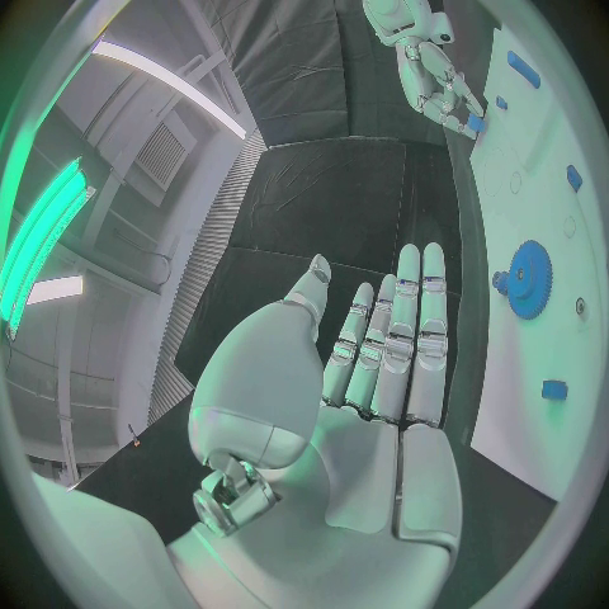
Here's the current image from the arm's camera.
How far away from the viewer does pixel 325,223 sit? 2.7 feet.
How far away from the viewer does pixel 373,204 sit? 2.5 feet.
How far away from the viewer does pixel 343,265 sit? 2.4 feet.
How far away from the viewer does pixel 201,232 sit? 4.4 feet.
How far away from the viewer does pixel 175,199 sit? 4.6 feet.
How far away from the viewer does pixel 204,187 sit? 4.8 feet.
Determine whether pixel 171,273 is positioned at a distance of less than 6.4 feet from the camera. Yes.
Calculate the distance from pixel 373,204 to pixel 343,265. 1.0 feet.
